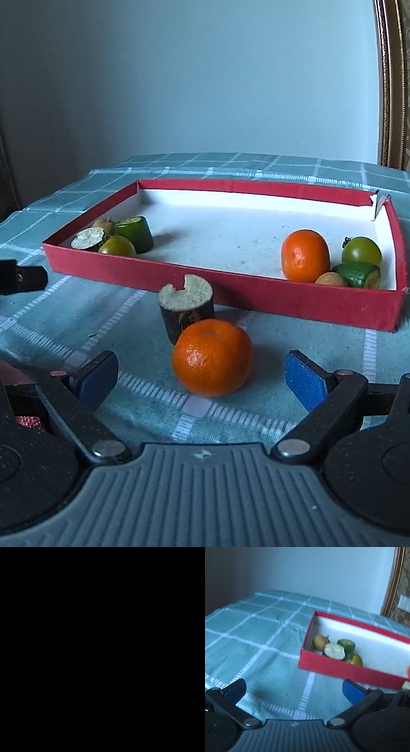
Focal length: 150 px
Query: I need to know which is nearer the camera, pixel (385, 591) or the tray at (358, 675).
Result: the tray at (358, 675)
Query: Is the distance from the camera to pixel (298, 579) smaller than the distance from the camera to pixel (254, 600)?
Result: no
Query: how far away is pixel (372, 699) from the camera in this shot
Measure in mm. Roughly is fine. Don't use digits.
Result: eighty-four millimetres
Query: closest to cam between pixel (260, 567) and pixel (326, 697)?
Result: pixel (326, 697)
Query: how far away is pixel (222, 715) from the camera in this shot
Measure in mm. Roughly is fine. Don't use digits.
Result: fifty-eight millimetres
